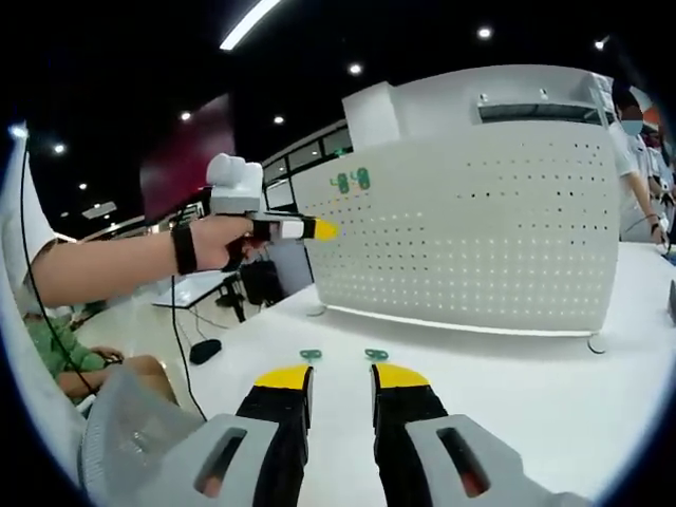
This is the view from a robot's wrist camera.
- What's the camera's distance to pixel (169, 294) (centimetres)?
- About 71.1 cm
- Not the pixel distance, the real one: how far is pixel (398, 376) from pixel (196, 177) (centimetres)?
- About 82.5 cm
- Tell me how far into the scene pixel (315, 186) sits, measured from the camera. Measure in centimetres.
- About 50.7 cm
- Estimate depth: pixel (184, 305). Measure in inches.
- About 22.0 in
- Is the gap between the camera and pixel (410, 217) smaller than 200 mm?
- No
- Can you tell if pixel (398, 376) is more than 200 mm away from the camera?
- No
